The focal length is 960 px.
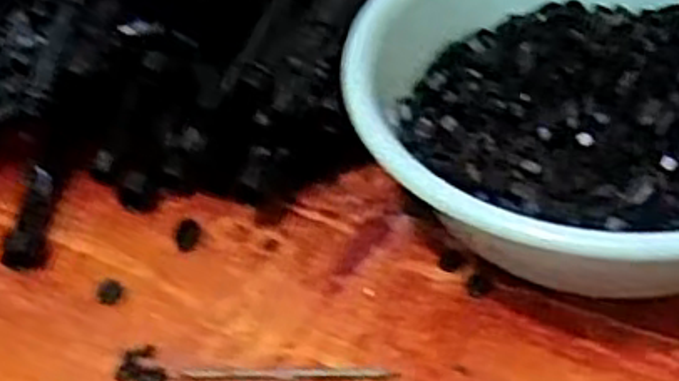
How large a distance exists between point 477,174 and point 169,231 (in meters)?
0.190

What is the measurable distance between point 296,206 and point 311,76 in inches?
3.21

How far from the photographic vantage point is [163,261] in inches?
22.62

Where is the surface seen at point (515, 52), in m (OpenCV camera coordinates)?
(0.115, -0.090, 0.610)

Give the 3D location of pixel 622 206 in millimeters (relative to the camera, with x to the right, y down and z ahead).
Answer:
(153, 9, 502)

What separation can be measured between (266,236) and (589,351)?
0.665 feet

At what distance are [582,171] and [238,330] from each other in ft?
0.697

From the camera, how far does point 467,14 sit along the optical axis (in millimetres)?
620

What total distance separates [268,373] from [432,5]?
0.833 feet

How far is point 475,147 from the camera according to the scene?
1.757 feet

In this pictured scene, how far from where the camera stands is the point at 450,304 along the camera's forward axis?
526 millimetres

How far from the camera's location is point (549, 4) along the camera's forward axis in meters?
0.633

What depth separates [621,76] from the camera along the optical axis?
595 mm

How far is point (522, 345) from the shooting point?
0.498 metres

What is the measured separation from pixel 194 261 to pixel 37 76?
151 mm

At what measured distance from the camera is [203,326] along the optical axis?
540 millimetres

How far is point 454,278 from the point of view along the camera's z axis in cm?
53.6

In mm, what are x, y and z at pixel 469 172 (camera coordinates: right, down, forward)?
(71, -10, 520)
